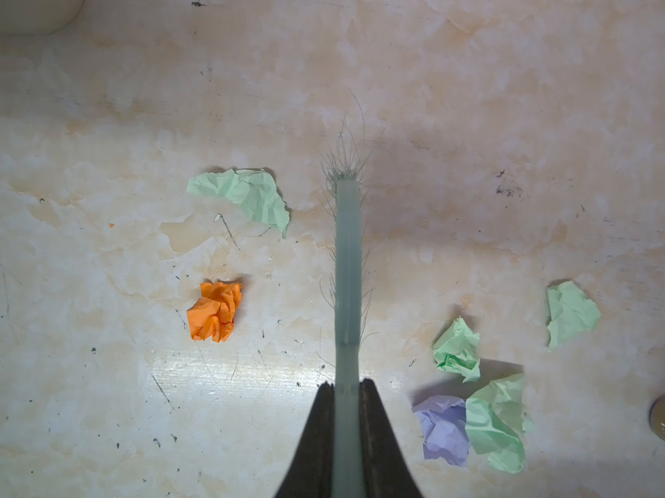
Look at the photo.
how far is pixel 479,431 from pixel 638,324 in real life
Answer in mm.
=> 196 millimetres
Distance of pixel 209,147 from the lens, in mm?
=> 248 millimetres
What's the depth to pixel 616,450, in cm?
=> 26.3 centimetres
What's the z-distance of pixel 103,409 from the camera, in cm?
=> 24.8 centimetres
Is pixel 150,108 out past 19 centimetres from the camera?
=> Yes
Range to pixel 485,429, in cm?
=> 22.5 centimetres
